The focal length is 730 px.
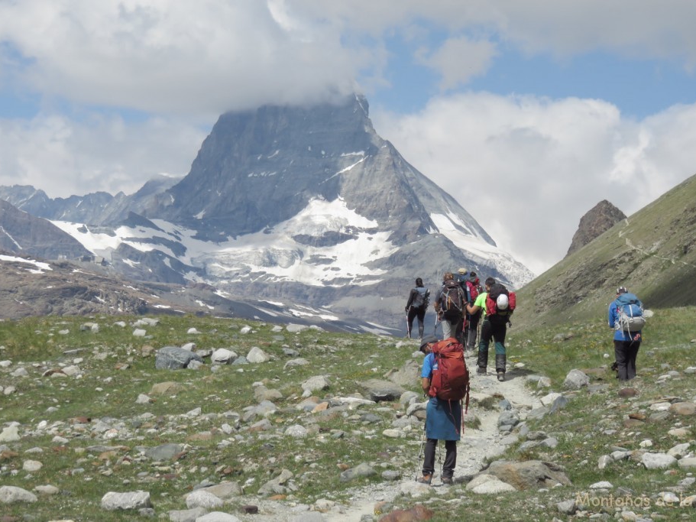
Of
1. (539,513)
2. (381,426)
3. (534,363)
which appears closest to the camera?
(539,513)

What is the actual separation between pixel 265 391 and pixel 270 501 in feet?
33.2

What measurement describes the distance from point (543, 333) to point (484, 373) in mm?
11856

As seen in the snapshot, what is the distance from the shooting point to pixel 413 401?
23128 millimetres

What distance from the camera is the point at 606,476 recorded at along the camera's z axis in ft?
47.9

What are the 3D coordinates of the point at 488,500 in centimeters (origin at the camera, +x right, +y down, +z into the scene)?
(259, 441, 1348)

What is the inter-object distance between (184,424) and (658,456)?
14053mm

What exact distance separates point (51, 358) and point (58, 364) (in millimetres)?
1724

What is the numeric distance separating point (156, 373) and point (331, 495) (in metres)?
17.3

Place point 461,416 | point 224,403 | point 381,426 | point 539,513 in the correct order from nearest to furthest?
point 539,513 < point 461,416 < point 381,426 < point 224,403

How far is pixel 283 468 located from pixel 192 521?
14.3ft

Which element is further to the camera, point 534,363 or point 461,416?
point 534,363

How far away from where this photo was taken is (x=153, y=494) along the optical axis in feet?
53.5

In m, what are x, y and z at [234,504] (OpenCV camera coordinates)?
(-2.30, 4.95, 14.89)

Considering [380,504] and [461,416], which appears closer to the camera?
[380,504]

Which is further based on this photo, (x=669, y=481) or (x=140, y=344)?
(x=140, y=344)

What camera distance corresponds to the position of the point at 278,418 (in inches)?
872

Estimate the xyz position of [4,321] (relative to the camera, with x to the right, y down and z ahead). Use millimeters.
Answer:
(-18776, 3302, 40109)

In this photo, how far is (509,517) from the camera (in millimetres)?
12086

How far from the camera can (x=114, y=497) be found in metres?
14.6

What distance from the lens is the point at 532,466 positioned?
14.6m

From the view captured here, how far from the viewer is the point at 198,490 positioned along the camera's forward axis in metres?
16.0

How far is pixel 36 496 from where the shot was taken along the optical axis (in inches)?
596
